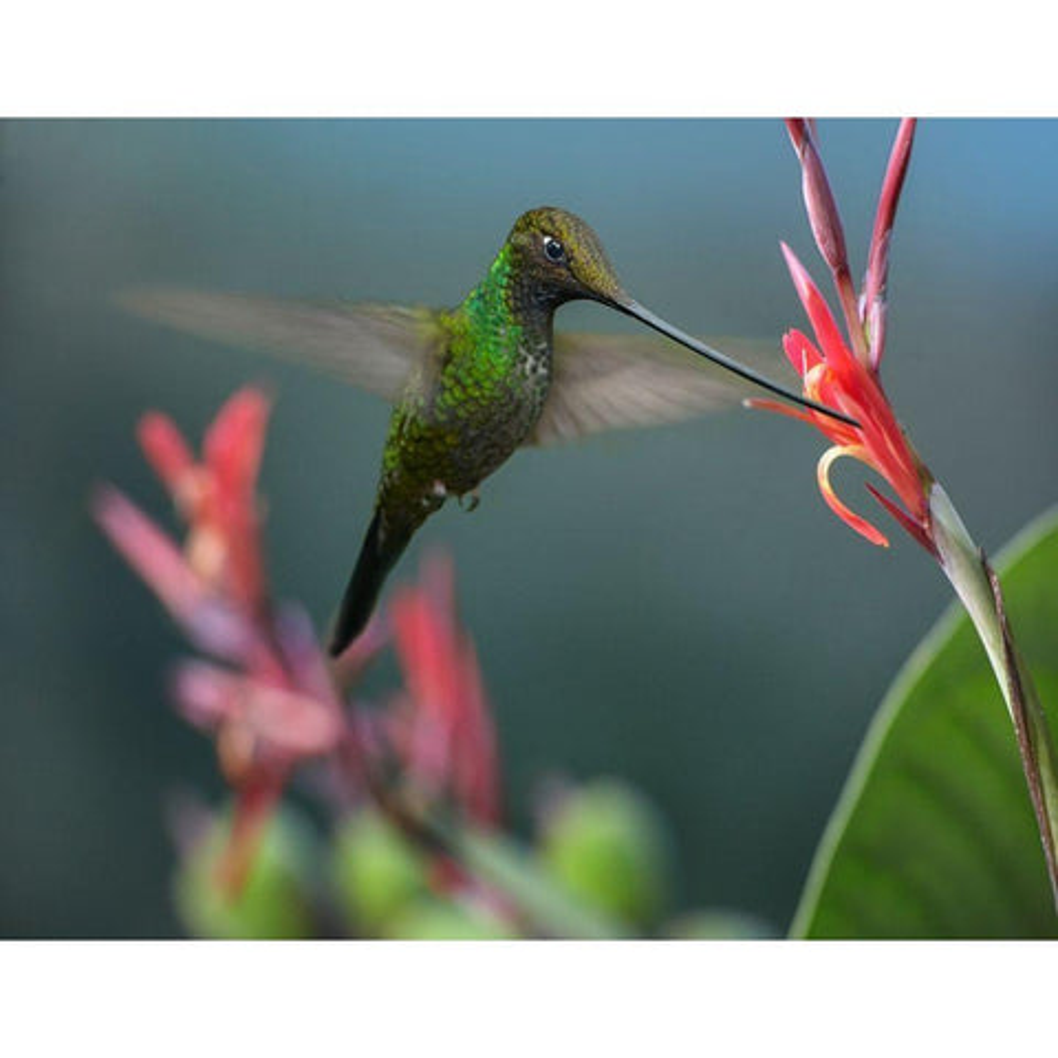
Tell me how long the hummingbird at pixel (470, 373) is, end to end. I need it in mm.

I'd say 204 mm.

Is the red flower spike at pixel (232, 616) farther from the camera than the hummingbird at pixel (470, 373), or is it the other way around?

I'd go with the red flower spike.

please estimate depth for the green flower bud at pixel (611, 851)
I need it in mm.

Depth: 654 mm.

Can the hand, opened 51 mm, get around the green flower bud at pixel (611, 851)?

Yes.

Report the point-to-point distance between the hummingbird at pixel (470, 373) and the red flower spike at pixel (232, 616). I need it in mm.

That's roughly 140 mm.

